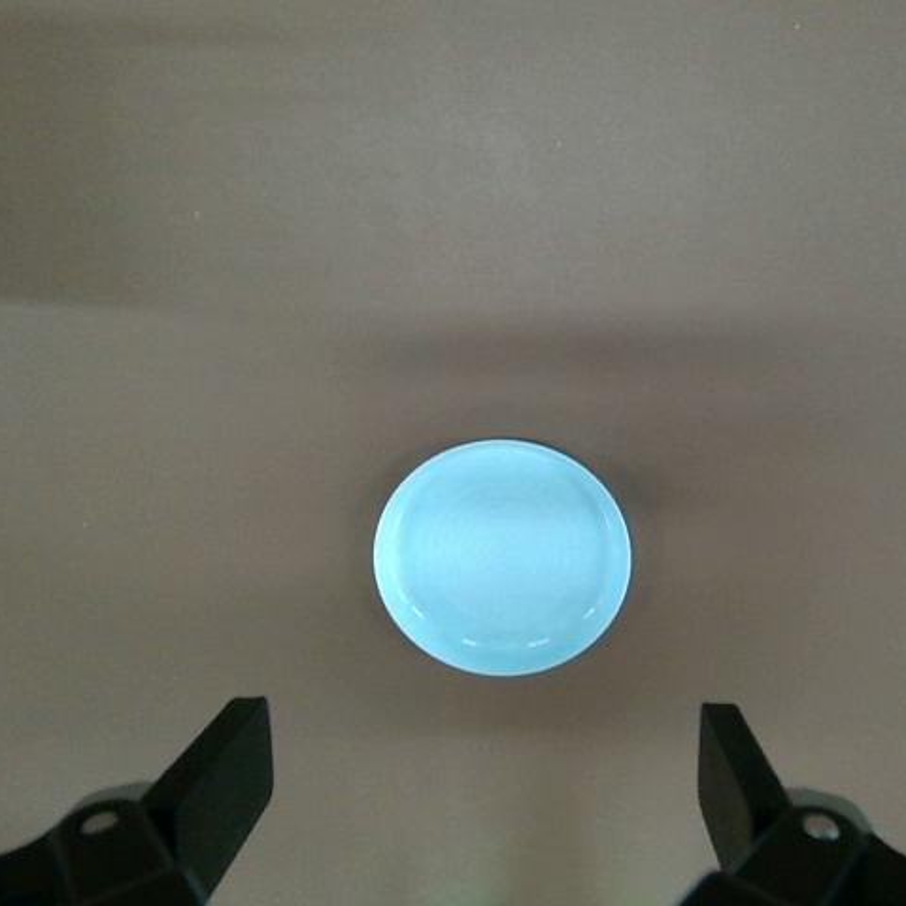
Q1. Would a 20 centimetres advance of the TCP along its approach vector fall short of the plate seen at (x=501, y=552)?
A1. yes

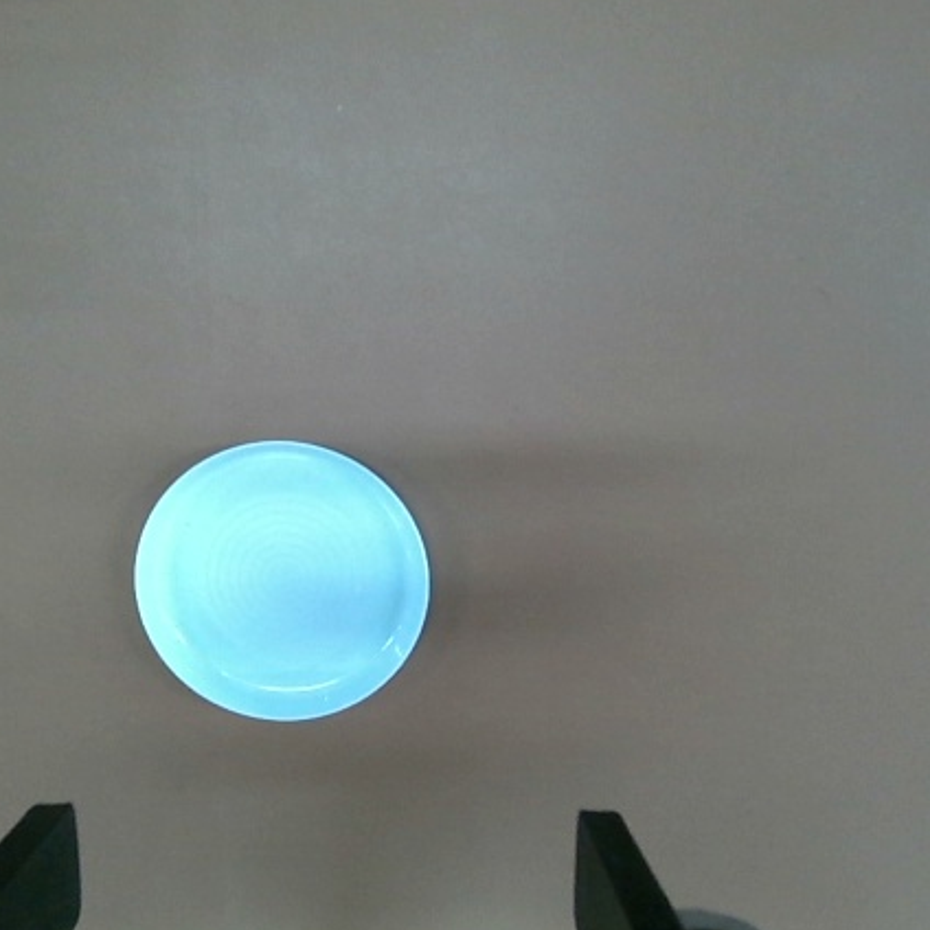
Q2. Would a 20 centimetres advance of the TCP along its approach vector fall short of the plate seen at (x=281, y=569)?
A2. yes

